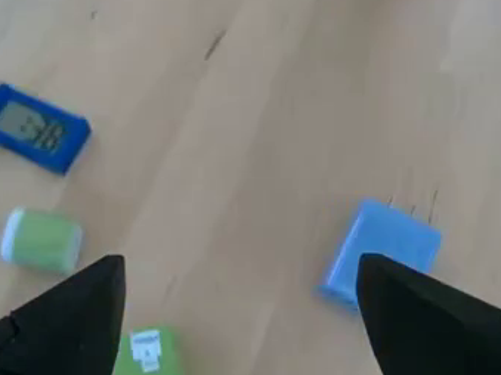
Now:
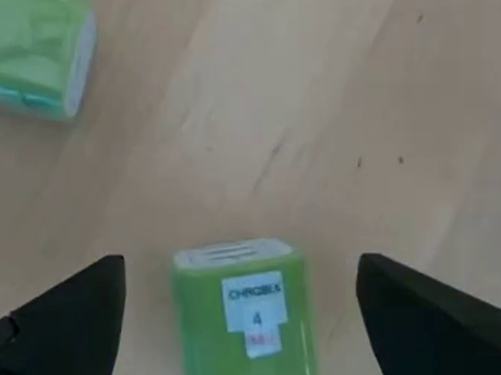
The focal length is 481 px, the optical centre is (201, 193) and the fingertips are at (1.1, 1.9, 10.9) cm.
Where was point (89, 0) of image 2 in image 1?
[79, 221]
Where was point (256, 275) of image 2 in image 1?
[146, 332]
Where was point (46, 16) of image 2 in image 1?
[60, 231]
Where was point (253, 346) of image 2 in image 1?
[145, 366]
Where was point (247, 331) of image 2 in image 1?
[142, 359]
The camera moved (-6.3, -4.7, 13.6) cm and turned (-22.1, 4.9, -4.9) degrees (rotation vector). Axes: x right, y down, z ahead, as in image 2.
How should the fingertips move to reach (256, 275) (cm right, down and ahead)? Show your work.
Same point in image 1: (146, 332)
Lens distortion: small
Corrected for the turn = (146, 332) rotated by (22.1, -4.9, 4.9) degrees = (102, 136)
Parallax in x = 102 − 256 = -154 px
Pixels from centre = 102 − 201 = -99 px
Depth = (focal length × move right − pixels from centre × move ahead) / parallax = (481 × (-6.3) − (-99) × 13.6) / (-154) = (-3030.3 − (-1346.4)) / (-154) = -1683.9 / (-154) = 10.9 cm
Right of the camera = (x − centre x) × depth / focal length = (256 − 201) × 10.9 / 481 = 1.2 cm
Down from the camera = (y − centre y) × depth / focal length = (275 − 193) × 10.9 / 481 = 1.9 cm
Offset = (right, down, depth) − fingertips = (1.2, 1.9, 10.9) − (1.1, 1.9, 10.9) = (0.1, 0.0, 0.0) cm
If I closed now, would that point be between the fingertips? yes
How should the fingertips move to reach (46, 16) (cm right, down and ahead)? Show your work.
Same point in image 1: (60, 231)
Lens distortion: small
Corrected for the turn = (60, 231) rotated by (22.1, -4.9, 4.9) degrees = (10, 23)
Parallax in x = 10 − 46 = -36 px
Pixels from centre = 10 − 201 = -191 px
Depth = (focal length × move right − pixels from centre × move ahead) / parallax = (481 × (-6.3) − (-191) × 13.6) / (-36) = (-3030.3 − (-2597.6)) / (-36) = -432.7 / (-36) = 12.0 cm
Right of the camera = (x − centre x) × depth / focal length = (46 − 201) × 12.0 / 481 = -3.9 cm
Down from the camera = (y − centre y) × depth / focal length = (16 − 193) × 12.0 / 481 = -4.4 cm
Offset = (right, down, depth) − fingertips = (-3.9, -4.4, 12.0) − (1.1, 1.9, 10.9) = (-5.0, -6.3, 1.1) cm
If I closed now, would that point be between the fingertips? no
